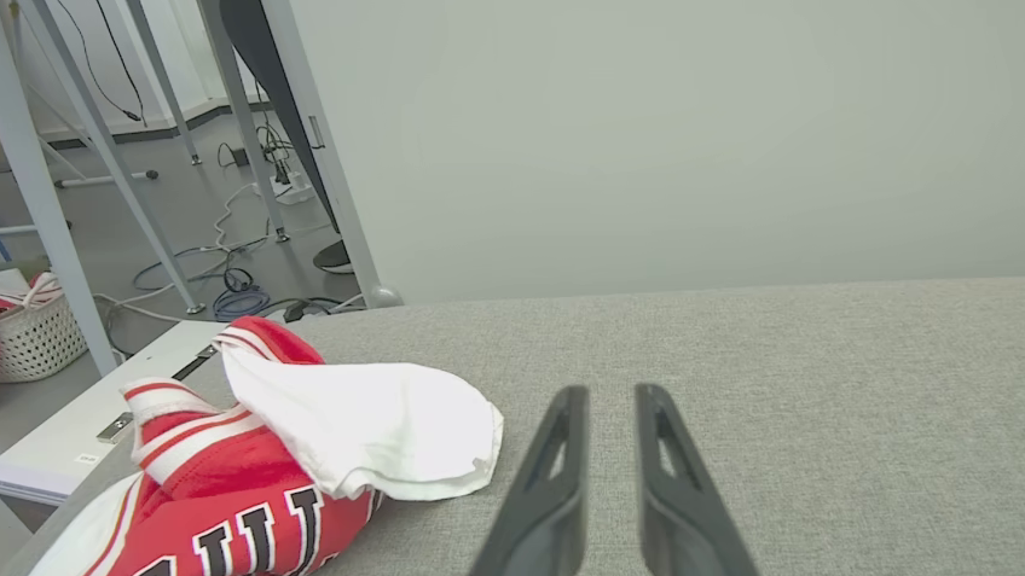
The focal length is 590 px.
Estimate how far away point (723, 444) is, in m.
0.305
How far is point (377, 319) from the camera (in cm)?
47.2
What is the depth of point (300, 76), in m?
0.601
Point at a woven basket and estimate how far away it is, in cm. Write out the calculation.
Position in the image: (39, 336)
Opposite edges: (21, 307), (45, 377)
Span in the image = sqrt((45 - 21)^2 + (377 - 307)^2) = 74 px
Real span: about 13.9 cm
Depth = focal length * real span / span in the image = 590 * 13.9 / 74 = 110.8 cm
